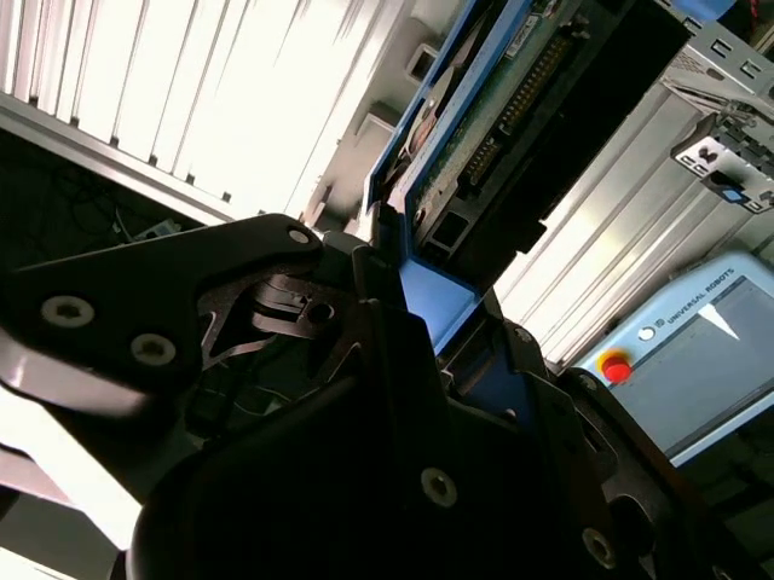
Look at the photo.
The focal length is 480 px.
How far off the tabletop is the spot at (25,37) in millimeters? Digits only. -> 0
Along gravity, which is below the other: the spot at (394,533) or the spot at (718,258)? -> spot at (718,258)
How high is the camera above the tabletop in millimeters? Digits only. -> 472
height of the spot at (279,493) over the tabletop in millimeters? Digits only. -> 432
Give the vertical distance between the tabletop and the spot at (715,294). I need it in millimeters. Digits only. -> 37
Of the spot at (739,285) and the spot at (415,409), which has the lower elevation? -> spot at (739,285)
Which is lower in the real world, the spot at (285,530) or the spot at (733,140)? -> spot at (733,140)
